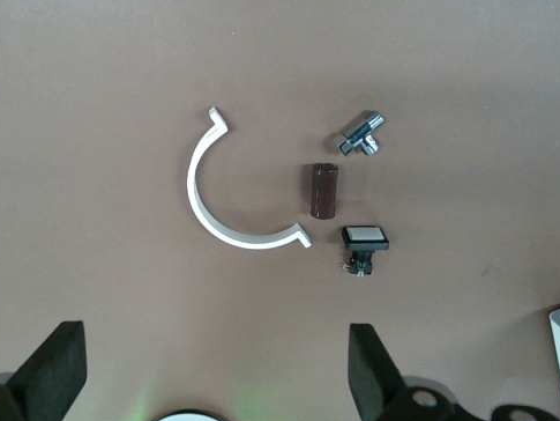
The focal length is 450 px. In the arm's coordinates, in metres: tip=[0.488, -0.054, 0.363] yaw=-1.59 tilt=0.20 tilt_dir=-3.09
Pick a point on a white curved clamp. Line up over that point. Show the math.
White curved clamp: pixel (293, 233)
Going straight down, the gripper lands at: (231, 143)
Gap right in the image ≈ 0.073 m
Gap up in the image ≈ -0.110 m
Image right, in the arm's axes = (cos(yaw), sin(yaw)) = (cos(-1.59), sin(-1.59)) = (-0.019, -1.000)
Image up, in the arm's axes = (-sin(yaw), cos(yaw)) = (1.000, -0.019)
Move = gap right × image right + gap up × image up = 0.073 × (-0.019, -1.000) + (-0.110) × (1.000, -0.019) = (-0.111, -0.071) m
New position = tip + move = (0.488, -0.054) + (-0.111, -0.071) = (0.377, -0.125) m
Distance to move = √((-0.111)² + (-0.071)²) = 0.132 m
Lined up before moving (within 0.02 m)? 0.132 ≥ 0.02, so no
